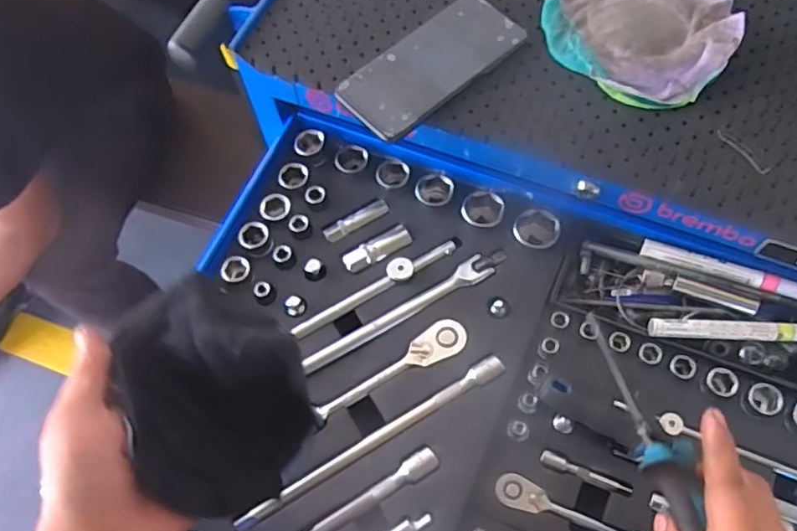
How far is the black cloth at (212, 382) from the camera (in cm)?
35.6
